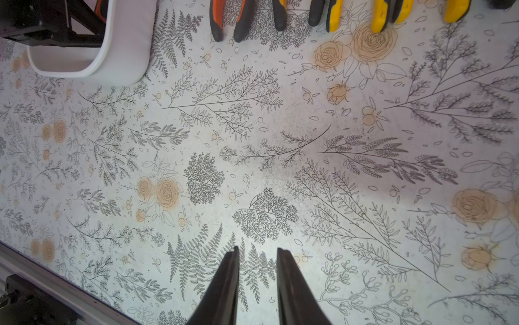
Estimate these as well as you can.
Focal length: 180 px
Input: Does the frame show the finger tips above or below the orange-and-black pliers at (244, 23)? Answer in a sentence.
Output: The finger tips appear below the orange-and-black pliers at (244, 23) in the frame.
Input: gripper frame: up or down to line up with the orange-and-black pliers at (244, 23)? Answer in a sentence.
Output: In gripper coordinates, pointing straight at the orange-and-black pliers at (244, 23) requires the gripper to move up.
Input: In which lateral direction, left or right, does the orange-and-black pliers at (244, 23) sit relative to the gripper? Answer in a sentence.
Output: Horizontally, the orange-and-black pliers at (244, 23) is offset from the gripper to the left.
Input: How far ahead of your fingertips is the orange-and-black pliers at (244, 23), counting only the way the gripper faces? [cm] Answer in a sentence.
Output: To be level with the orange-and-black pliers at (244, 23), the gripper must still advance 18.7 centimeters.
